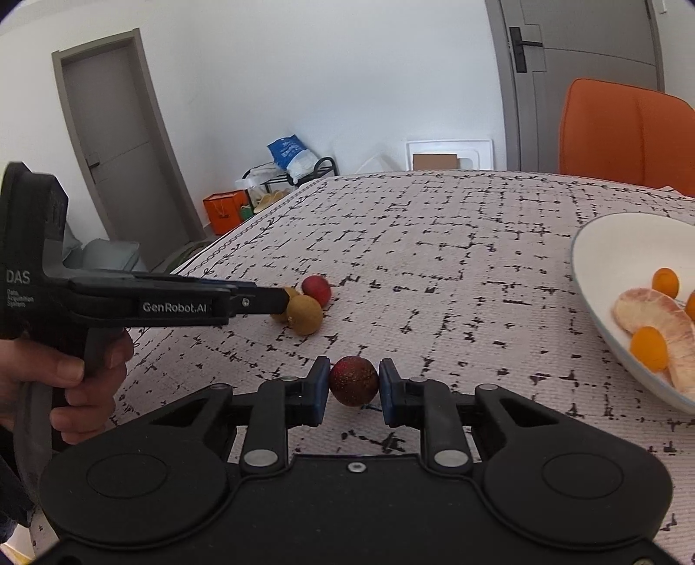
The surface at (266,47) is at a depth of 154.4 centimeters.
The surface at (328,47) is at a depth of 143.7 centimeters.
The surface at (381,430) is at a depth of 15.4 centimeters.
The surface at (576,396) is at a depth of 13.6 centimeters.
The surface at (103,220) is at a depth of 178.7 centimeters.
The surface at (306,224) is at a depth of 39.4 centimeters.
